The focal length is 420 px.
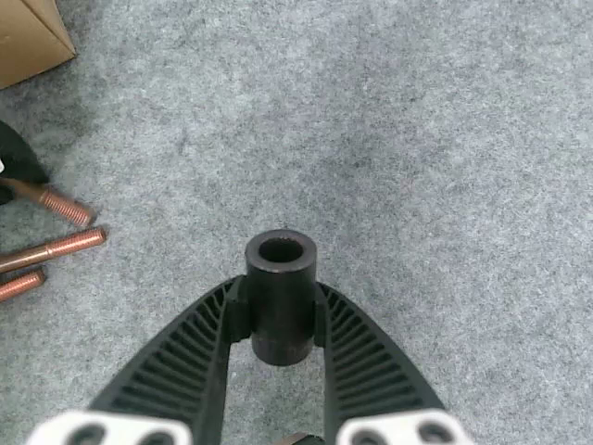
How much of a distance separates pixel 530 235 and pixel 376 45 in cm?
15.2

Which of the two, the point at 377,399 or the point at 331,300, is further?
the point at 331,300

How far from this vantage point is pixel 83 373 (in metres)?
0.232

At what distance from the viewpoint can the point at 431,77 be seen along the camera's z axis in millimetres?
268

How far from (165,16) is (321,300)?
0.239 metres

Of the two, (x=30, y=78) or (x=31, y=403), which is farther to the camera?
(x=30, y=78)

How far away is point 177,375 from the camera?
83 millimetres

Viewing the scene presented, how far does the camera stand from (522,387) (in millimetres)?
234

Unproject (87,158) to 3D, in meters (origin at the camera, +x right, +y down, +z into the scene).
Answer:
(-0.132, -0.039, 0.254)

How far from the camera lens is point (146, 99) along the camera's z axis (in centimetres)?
26.1

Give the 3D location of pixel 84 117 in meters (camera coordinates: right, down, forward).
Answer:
(-0.136, -0.065, 0.259)

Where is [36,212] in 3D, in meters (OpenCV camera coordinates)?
(-0.159, -0.006, 0.248)

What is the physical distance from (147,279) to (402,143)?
173 millimetres

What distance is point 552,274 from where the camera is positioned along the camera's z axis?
9.71 inches

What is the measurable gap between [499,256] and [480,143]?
0.071m

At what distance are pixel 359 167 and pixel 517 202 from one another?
0.098 meters

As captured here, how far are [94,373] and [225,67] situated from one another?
0.196 meters

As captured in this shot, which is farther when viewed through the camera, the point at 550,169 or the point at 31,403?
the point at 550,169

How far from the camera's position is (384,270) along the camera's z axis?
0.245 meters

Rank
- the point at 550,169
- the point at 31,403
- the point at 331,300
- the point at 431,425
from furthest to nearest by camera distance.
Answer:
the point at 550,169 → the point at 31,403 → the point at 331,300 → the point at 431,425

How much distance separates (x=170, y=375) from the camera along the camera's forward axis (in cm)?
8.3

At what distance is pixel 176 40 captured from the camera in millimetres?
269

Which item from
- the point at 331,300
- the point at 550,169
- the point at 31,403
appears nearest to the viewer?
the point at 331,300
